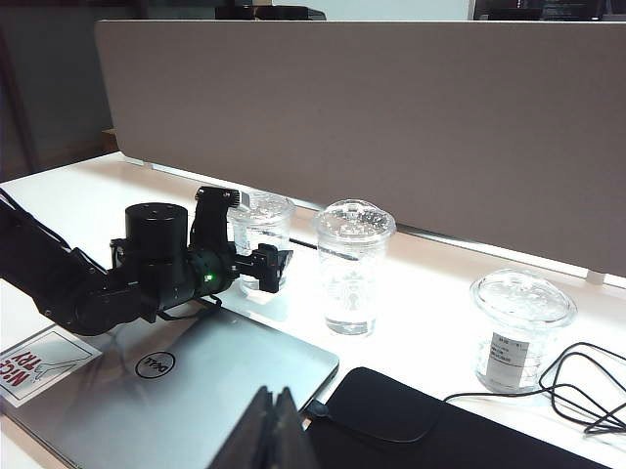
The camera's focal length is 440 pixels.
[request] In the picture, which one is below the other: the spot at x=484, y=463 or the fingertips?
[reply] the spot at x=484, y=463
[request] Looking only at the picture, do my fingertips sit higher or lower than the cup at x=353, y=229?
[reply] lower
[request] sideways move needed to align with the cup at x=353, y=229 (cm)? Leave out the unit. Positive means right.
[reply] 4
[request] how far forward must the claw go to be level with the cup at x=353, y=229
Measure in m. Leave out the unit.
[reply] 0.35
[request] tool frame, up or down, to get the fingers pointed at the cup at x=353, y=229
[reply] down
